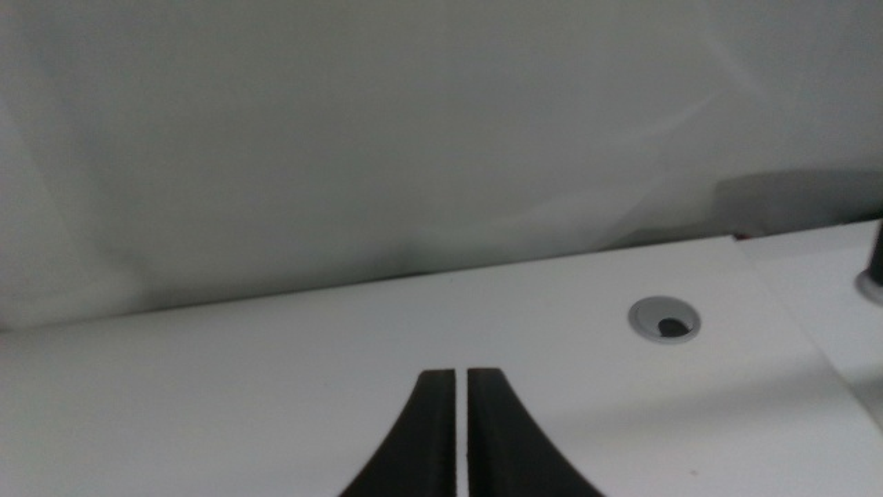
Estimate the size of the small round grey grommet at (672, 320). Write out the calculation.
Real span ≈ 5.6 cm
Opposite edges: (629, 320), (700, 320)
Span in pixels = 700 − 629 = 71 px
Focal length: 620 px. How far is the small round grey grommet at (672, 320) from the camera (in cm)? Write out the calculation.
Distance = focal length × real span ÷ span in pixels = 620 × 5.6 ÷ 71 = 48.9 cm
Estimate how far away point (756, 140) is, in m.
0.594
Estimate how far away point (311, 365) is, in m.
0.511
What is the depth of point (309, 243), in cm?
58.5
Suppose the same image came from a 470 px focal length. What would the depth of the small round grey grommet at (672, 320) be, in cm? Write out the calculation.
Distance = focal length × real span ÷ span in pixels = 470 × 5.6 ÷ 71 = 37.1 cm
